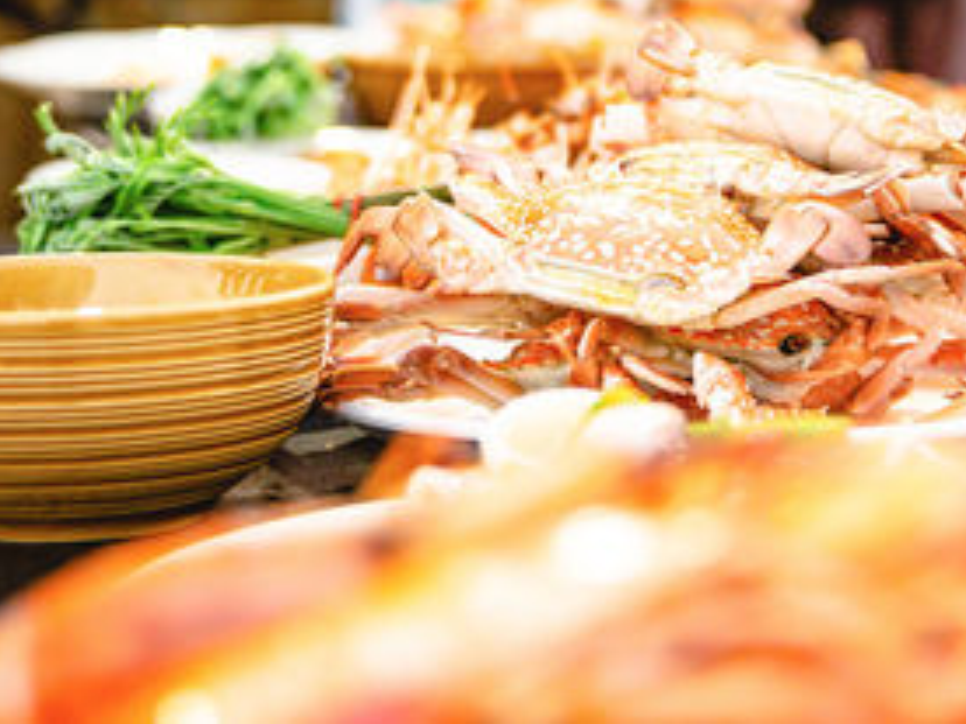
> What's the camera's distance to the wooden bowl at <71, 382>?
79.3 centimetres
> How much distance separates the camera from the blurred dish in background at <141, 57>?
167.9 centimetres
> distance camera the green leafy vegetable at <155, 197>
104.4 centimetres
